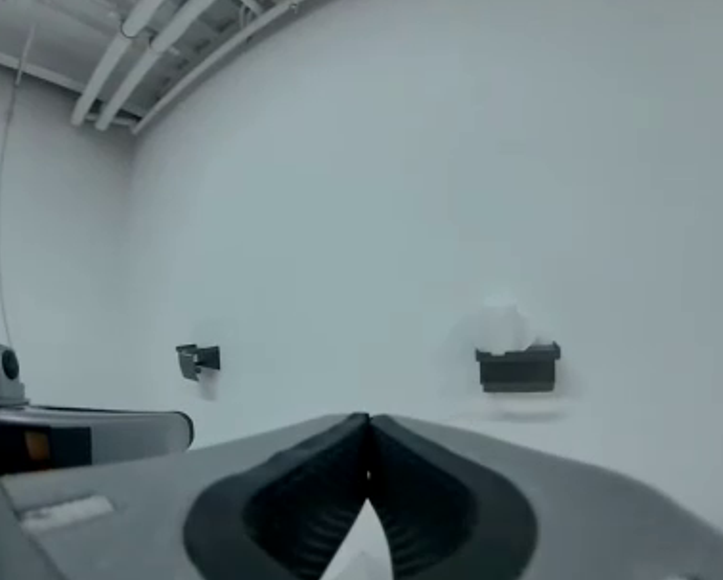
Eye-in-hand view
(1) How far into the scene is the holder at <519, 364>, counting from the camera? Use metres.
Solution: 0.580 m
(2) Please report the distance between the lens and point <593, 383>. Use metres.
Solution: 0.526 m
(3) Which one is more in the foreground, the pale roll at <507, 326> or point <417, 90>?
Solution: the pale roll at <507, 326>
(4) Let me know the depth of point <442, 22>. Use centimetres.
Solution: 69.3 cm
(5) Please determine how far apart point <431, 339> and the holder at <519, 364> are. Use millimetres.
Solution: 215 mm
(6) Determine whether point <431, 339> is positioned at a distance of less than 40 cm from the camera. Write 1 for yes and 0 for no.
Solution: 0
